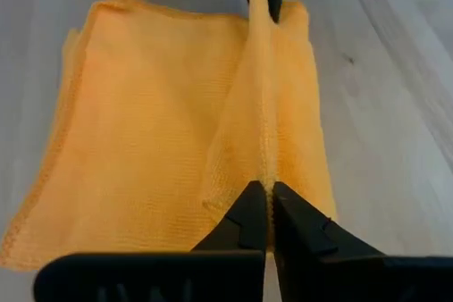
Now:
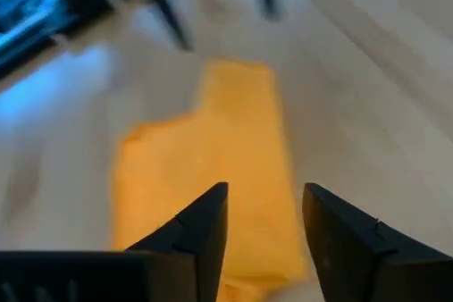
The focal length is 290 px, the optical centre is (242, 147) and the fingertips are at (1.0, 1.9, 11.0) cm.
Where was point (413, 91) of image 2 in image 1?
[409, 80]
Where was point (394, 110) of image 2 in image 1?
[389, 91]
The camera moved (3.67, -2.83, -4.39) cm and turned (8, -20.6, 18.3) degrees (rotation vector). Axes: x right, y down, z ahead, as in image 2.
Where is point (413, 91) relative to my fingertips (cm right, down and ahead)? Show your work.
Same point in image 1: (409, 80)
Lens distortion: small
Corrected for the turn = (409, 80) rotated by (-8, 20.6, -18.3) degrees = (542, 25)
Shift in x = 542 - 413 = 129 px
Pixels from centre = 542 - 242 = 300 px
Depth = (focal length * move right - pixels from centre * move ahead) / shift = (290 * 3.67 - 300 * (-4.39)) / 129 = (1064.3 - (-1317)) / 129 = 2381.3 / 129 = 18.5 cm
Right of the camera: about 11.1 cm
Down from the camera: about -3.6 cm
From the fingertips = (right, down, depth) - fingertips = (11.1, -3.6, 18.5) - (1.0, 1.9, 11.0) = (10.1, -5.5, 7.5) cm
Between the fingers? no
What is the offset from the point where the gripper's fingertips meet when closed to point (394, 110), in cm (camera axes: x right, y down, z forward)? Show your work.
Same point in image 1: (389, 91)
Lens distortion: small
Corrected for the turn = (389, 91) rotated by (-8, 20.6, -18.3) degrees = (518, 49)
Shift in x = 518 - 394 = 124 px
Pixels from centre = 518 - 242 = 276 px
Depth = (focal length * move right - pixels from centre * move ahead) / shift = (290 * 3.67 - 276 * (-4.39)) / 124 = (1064.3 - (-1211.64)) / 124 = 2275.94 / 124 = 18.4 cm
Right of the camera = (x - centre x) * depth / focal length = (394 - 242) * 18.4 / 290 = 9.6 cm
Down from the camera = (y - centre y) * depth / focal length = (110 - 147) * 18.4 / 290 = -2.3 cm
From the fingertips = (right, down, depth) - fingertips = (9.6, -2.3, 18.4) - (1.0, 1.9, 11.0) = (8.6, -4.2, 7.4) cm
Between the fingers? no
